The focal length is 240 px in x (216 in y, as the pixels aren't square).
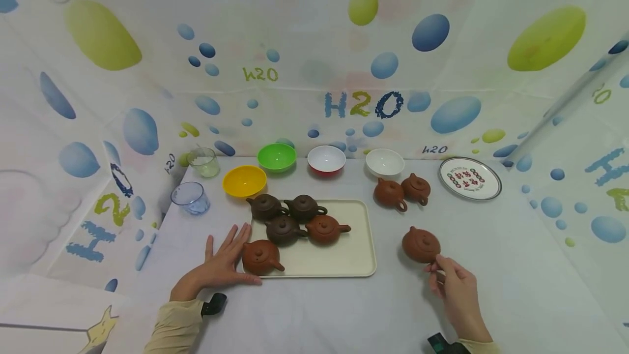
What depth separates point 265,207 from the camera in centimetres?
56.3

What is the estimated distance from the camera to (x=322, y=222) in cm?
54.8

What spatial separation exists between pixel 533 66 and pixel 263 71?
22.97 inches

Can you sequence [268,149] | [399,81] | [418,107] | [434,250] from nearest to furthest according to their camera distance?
[434,250] → [399,81] → [418,107] → [268,149]

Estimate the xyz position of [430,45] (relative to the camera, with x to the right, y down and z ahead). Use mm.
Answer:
(221, -294, 476)

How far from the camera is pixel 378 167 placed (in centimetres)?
69.4

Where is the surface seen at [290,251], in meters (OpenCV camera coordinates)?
(-0.072, 0.198, 0.559)

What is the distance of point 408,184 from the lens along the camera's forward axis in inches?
25.59

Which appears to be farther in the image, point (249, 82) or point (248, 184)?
point (248, 184)

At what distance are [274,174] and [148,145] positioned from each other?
0.329 meters

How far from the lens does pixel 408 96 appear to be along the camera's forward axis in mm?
580

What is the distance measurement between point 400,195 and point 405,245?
0.156 metres

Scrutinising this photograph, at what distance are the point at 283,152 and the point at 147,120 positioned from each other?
351 mm

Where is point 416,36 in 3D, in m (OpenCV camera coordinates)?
(0.187, -0.305, 0.461)

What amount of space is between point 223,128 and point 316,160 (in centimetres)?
27.3

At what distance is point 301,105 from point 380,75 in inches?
8.02

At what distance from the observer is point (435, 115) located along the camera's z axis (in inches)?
24.69

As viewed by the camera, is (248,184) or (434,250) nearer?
(434,250)

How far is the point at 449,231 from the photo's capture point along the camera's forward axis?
623 millimetres

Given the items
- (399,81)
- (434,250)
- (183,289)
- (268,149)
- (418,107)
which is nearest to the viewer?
(183,289)

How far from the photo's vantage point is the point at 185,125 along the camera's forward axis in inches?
25.61

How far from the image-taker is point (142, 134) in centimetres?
57.4

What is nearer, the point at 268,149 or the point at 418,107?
the point at 418,107
